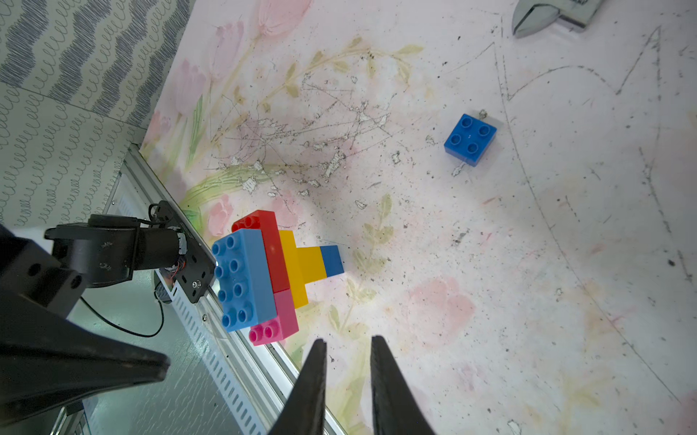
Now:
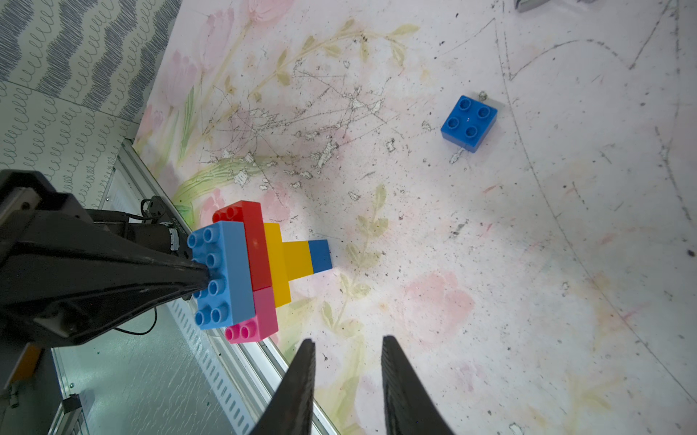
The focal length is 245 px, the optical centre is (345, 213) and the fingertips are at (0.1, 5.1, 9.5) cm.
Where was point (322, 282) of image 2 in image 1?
[329, 286]
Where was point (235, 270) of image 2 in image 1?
[257, 274]
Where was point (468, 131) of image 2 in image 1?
[470, 148]
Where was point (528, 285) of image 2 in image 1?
[525, 291]
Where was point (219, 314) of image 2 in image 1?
[245, 314]
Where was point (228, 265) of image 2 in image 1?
[251, 269]
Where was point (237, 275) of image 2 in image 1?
[259, 278]
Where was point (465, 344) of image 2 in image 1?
[466, 346]
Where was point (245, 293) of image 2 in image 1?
[267, 295]
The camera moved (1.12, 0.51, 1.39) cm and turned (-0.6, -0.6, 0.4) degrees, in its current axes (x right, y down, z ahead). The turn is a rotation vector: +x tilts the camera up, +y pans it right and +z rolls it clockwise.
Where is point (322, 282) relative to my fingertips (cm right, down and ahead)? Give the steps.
Match in image 1: (329, 286)
Lens distortion: small
Without the rotation = (329, 286) rotated by (0.6, 0.6, -0.4) degrees = (332, 283)
Disparity in x = 332 - 322 = 10 px
Pixels from centre = 332 - 345 = -13 px
Depth = (focal length * move right - pixels from centre * move ahead) / disparity = (245 * 1.12 - (-13) * 1.39) / 10 = (274.4 - (-18.07)) / 10 = 292.47 / 10 = 29.2 cm
Right of the camera ~ -2.7 cm
Down from the camera ~ 7.7 cm
From the fingertips = (right, down, depth) - fingertips = (-2.7, 7.7, 29.2) - (0.1, 5.1, 9.5) = (-2.8, 2.6, 19.7) cm
Would closing now pinch that exact spot? no
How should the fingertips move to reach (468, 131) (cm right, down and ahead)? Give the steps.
Match in image 1: (470, 148)
Lens distortion: small, but non-square pixels can throw off triangulation
Depth by eye ~ 20.2 cm
Right of the camera ~ 10.2 cm
Down from the camera ~ -6.3 cm
From the fingertips = (right, down, depth) - fingertips = (10.2, -6.3, 20.2) - (0.1, 5.1, 9.5) = (10.1, -11.4, 10.7) cm
Would closing now pinch that exact spot? no
